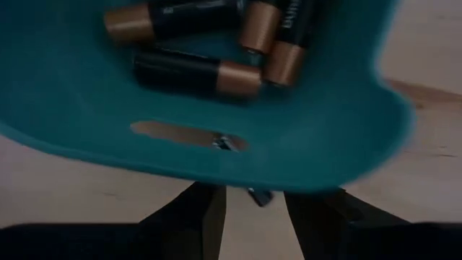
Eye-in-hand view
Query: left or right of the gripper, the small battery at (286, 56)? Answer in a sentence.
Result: To grasp the small battery at (286, 56), the jaws have to slide right.
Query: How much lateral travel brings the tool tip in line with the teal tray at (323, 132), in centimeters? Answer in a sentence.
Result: Laterally, the teal tray at (323, 132) lies away from the gripper tips by 1.9 centimeters right.
